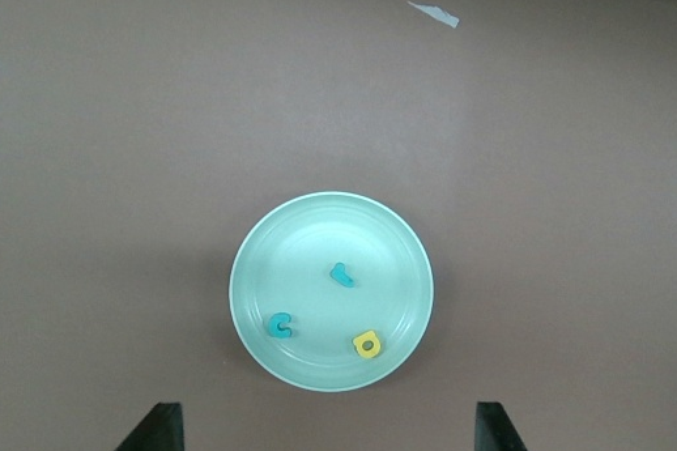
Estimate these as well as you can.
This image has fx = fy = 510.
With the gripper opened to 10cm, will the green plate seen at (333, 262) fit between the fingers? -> No.
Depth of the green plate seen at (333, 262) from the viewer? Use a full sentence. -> The depth of the green plate seen at (333, 262) is 513mm.
